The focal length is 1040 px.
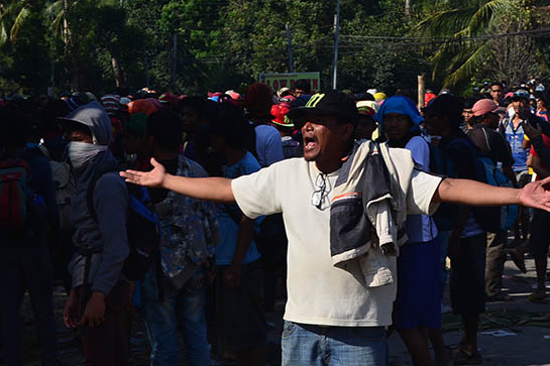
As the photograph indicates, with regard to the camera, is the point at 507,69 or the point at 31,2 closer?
the point at 507,69

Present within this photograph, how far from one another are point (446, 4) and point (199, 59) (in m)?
25.1

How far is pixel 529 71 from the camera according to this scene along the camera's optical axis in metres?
37.1

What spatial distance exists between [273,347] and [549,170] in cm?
251

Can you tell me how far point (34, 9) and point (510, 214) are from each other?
148ft

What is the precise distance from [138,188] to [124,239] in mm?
387

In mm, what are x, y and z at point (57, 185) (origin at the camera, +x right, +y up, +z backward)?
(-1625, -15, -7717)

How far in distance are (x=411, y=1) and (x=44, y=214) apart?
119 ft

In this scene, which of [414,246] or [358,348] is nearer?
[358,348]

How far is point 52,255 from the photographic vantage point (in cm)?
850

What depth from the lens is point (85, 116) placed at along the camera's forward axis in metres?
5.27

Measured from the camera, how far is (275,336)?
848cm

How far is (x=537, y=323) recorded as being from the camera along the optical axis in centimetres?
885

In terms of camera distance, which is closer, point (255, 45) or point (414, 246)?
point (414, 246)

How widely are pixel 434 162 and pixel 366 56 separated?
42.0 meters

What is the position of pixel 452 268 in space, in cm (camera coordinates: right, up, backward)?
(130, -63, -761)

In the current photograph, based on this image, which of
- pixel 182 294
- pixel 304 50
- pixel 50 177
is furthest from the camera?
pixel 304 50

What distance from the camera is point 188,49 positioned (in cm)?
6292

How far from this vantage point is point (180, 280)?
581 centimetres

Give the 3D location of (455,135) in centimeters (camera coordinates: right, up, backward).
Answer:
(126, 33, -727)

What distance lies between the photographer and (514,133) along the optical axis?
12890 millimetres

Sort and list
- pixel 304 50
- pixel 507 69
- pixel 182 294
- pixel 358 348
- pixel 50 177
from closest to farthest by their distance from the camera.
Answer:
pixel 358 348, pixel 182 294, pixel 50 177, pixel 507 69, pixel 304 50

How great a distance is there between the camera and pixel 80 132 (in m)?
5.28
